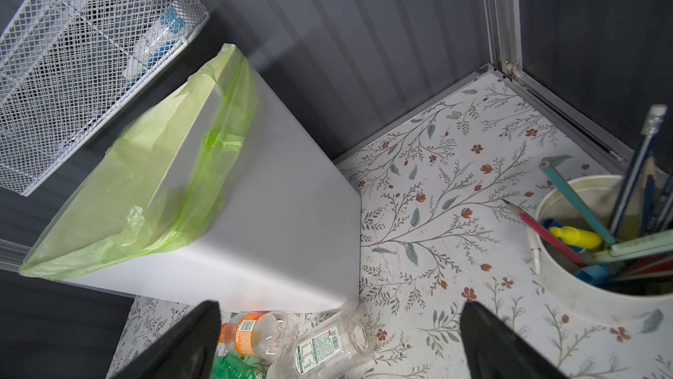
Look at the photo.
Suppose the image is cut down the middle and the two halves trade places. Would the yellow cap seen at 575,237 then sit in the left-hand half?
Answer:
yes
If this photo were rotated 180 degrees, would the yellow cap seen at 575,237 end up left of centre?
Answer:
yes
